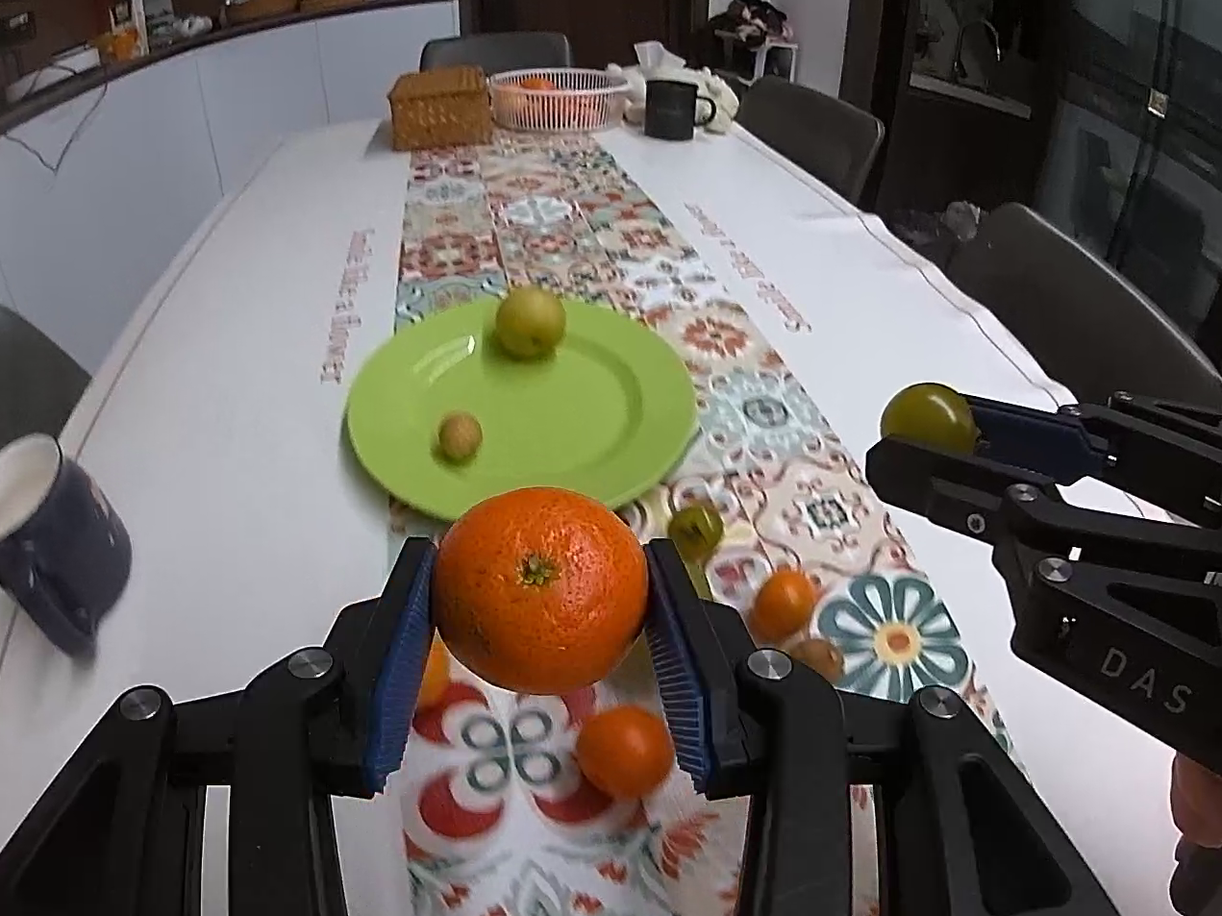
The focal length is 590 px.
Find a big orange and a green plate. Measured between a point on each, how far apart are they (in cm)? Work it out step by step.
Big orange: at (536, 576), depth ~ 9.3 cm
Green plate: at (595, 420), depth ~ 37.3 cm
Offset across the image ~ 4.0 cm
Depth offset = 37.3 - 9.3 = 28.0 cm
Distance = sqrt(offset across the image**2 + depth offset**2) = sqrt(4.0**2 + 28.0**2) = 28.3 cm
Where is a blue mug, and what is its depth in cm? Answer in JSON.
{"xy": [35, 511], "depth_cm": 21.0}
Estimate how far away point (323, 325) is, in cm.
47.6
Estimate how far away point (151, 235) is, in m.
1.266
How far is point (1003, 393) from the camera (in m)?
0.395
